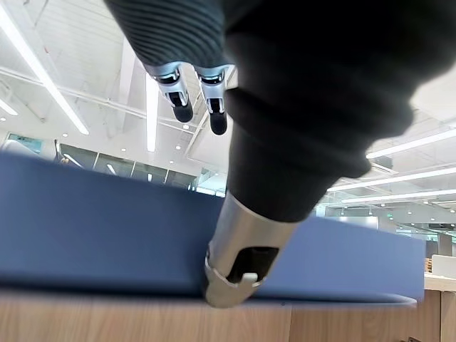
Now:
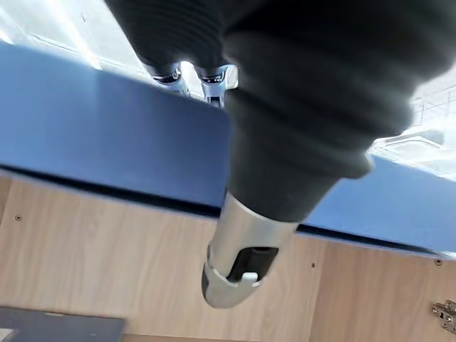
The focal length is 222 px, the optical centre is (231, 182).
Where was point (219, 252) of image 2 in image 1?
on the gripper
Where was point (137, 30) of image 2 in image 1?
on the gripper
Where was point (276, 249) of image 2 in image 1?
on the gripper
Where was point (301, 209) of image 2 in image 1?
on the gripper
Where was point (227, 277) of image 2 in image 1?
on the gripper
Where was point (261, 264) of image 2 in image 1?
on the gripper
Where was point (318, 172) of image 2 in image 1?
on the gripper
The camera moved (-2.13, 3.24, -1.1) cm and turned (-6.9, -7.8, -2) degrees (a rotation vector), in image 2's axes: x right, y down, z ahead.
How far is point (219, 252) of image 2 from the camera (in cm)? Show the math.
In image 1: it moves with the camera, so can't triangulate
Estimated depth ~ 9.9 cm
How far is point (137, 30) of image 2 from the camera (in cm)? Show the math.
In image 1: it moves with the camera, so can't triangulate
Estimated depth ~ 7.7 cm
